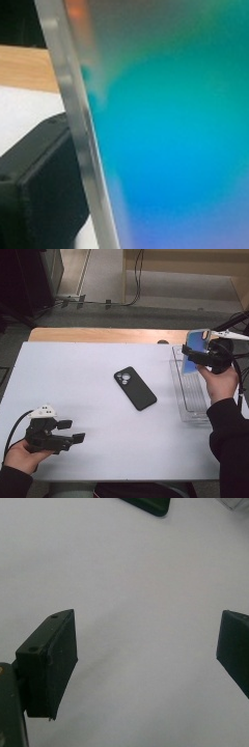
Between the translucent phone case at 238,162 and the spot at pixel 13,58, the greater distance from the camera belongs to the spot at pixel 13,58.
The depth of the spot at pixel 220,235 is 3.2 inches.
Weighing the spot at pixel 206,167 against the spot at pixel 10,60 for camera distance, the nearer is the spot at pixel 206,167.
Seen from the camera, the spot at pixel 241,165 lies at a depth of 2.9 inches.
The distance from the camera to the spot at pixel 177,223 is 3.3 inches.
